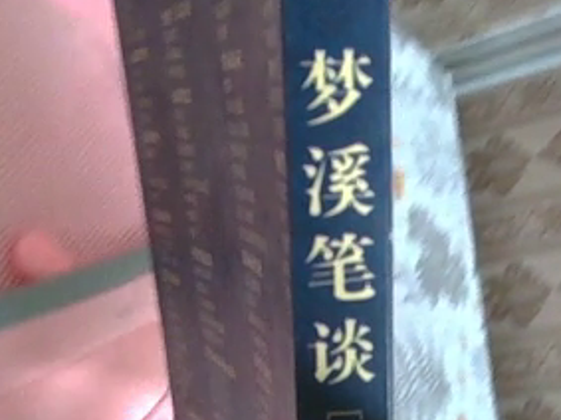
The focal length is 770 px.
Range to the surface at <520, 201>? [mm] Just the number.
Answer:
798
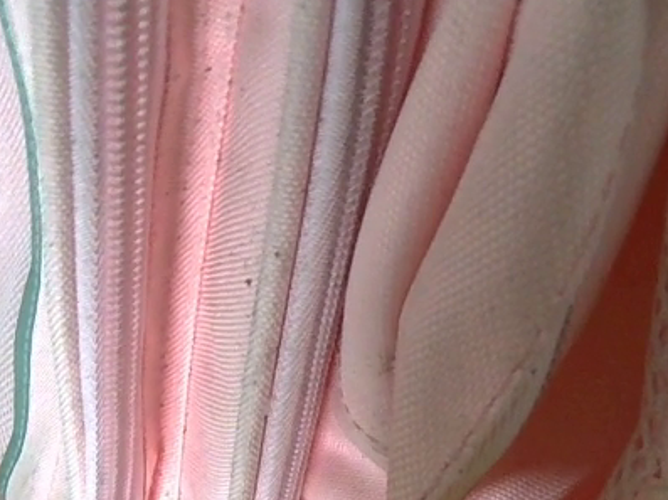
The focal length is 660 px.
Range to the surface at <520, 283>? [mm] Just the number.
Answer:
71
